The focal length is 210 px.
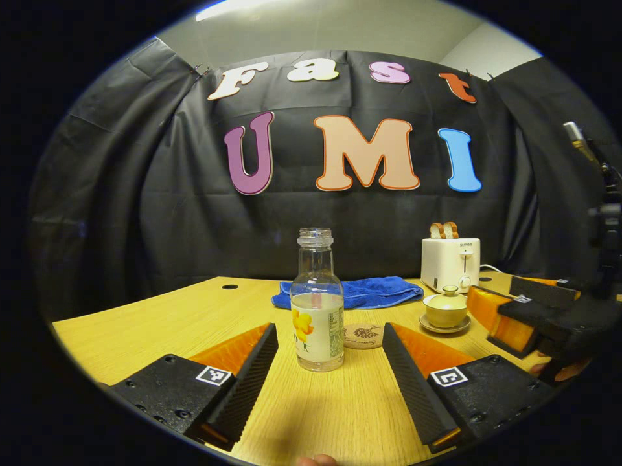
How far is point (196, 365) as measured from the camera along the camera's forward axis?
69 mm

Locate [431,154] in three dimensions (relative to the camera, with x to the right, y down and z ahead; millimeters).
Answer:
(413, -319, 589)

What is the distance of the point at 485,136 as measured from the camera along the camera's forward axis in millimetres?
544

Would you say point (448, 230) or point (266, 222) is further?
point (266, 222)

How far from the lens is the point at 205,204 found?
2.294 feet

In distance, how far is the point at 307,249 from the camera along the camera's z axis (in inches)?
8.28

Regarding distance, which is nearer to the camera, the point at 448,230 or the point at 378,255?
the point at 448,230

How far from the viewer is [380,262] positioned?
631 mm

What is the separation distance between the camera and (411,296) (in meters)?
0.420

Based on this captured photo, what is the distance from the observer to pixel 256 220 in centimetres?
67.9

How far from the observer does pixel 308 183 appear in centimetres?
63.8

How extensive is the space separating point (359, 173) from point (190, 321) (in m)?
0.642

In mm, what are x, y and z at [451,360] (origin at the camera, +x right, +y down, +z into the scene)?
(73, 78, 70)

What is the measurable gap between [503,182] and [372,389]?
0.904 metres

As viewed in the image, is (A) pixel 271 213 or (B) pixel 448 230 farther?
(A) pixel 271 213

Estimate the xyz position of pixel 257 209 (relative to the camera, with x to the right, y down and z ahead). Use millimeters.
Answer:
(-180, -89, 674)

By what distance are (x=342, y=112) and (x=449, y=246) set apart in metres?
0.611

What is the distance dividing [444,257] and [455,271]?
50 millimetres

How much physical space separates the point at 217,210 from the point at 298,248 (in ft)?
1.100

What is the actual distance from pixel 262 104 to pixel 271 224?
549 millimetres

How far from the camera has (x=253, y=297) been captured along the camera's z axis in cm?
51.6
